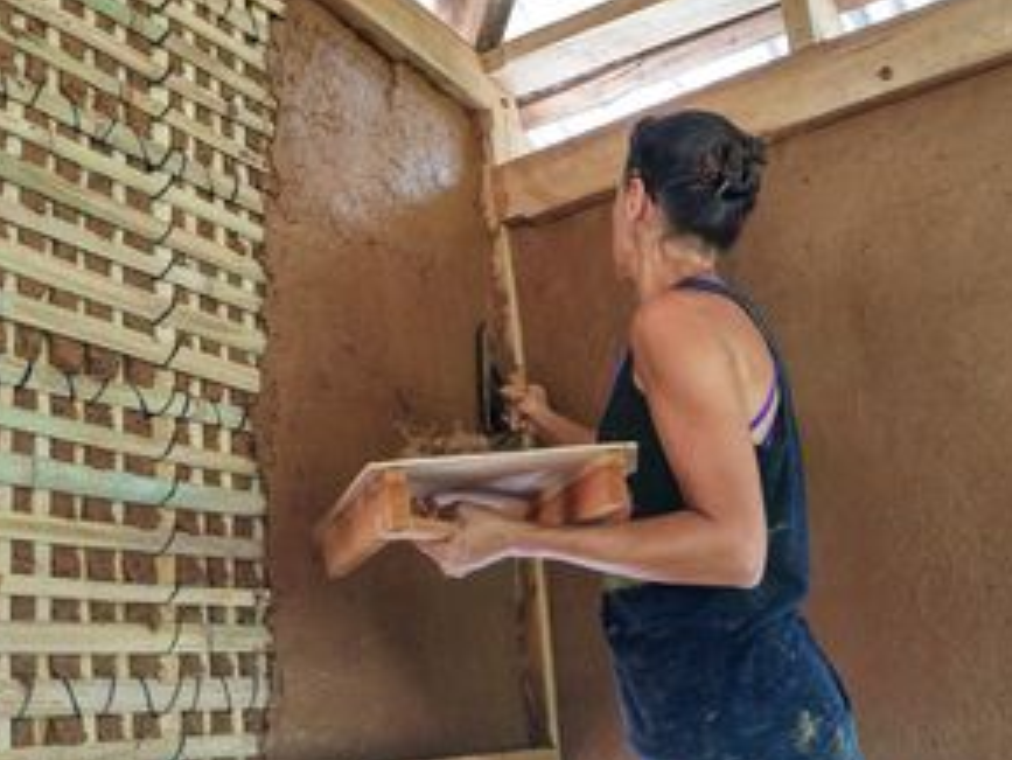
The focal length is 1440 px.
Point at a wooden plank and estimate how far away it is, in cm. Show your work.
Location: (456, 474)
Edges: (316, 527), (635, 457)
Span in the image = sqrt((635 - 316)^2 + (527 - 457)^2) = 327 px
Real span ≈ 43.0 cm
Distance = focal length * real span / span in the image = 1440 * 43.0 / 327 = 189.4 cm
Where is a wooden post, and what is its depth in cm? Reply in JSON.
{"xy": [530, 572], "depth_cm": 279.1}
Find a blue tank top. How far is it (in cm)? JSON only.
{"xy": [723, 635], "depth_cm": 190.4}
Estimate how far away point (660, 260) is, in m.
2.173
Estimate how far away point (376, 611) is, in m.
2.390
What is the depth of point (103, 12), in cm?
217.4
